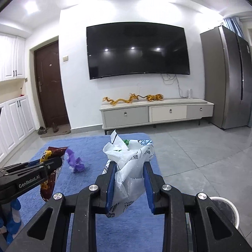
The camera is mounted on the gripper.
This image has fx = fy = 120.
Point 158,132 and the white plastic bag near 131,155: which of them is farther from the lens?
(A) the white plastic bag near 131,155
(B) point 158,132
(B) point 158,132
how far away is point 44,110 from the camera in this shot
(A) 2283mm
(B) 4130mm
(A) 2283mm
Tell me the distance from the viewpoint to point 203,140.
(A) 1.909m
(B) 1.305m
(B) 1.305m
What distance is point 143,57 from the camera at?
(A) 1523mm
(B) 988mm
(A) 1523mm
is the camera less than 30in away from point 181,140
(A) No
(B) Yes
(A) No
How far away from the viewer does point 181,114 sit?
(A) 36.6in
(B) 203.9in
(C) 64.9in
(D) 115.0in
(C) 64.9in
